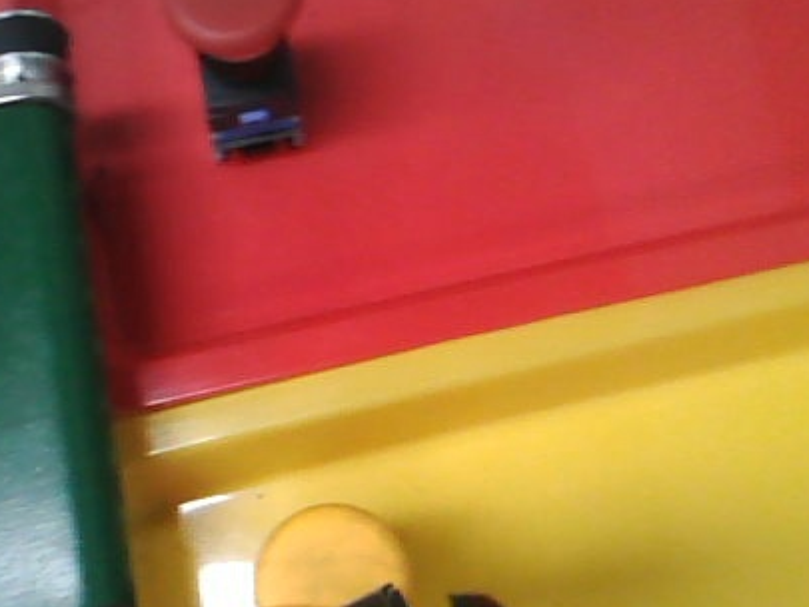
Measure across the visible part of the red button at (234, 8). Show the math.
Physical size ≈ 3.5 cm
Opposite edges: (166, 8), (298, 8)
Size in pixels = 298 - 166 = 132 px
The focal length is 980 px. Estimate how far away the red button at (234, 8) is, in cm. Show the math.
Depth = focal length · physical size / size in pixels = 980 · 3.5 / 132 = 26.0 cm
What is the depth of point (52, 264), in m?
0.256
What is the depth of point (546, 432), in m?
0.312
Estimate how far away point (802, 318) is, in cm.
29.6
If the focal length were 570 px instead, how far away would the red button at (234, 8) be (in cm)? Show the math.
Depth = focal length · physical size / size in pixels = 570 · 3.5 / 132 = 15.1 cm
